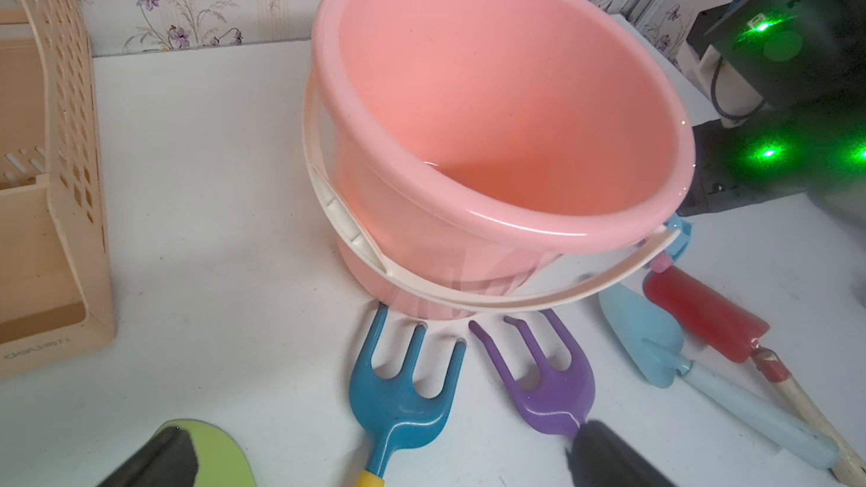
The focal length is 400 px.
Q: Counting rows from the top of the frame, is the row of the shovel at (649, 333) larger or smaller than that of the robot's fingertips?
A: The row number is smaller for the shovel at (649, 333).
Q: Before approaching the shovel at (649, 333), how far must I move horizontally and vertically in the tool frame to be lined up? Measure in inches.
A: To center the shovel at (649, 333) on the tool axis, the gripper moves 9.3in to the right and 6.3in down.
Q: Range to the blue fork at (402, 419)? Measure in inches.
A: 10.3in, roughly.
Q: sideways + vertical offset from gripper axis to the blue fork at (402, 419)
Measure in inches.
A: Move the gripper 0.4in to the right and 5.6in down.
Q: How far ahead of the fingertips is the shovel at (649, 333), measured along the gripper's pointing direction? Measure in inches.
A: 8.3in more.
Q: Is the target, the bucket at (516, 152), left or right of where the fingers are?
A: I'm going with right.
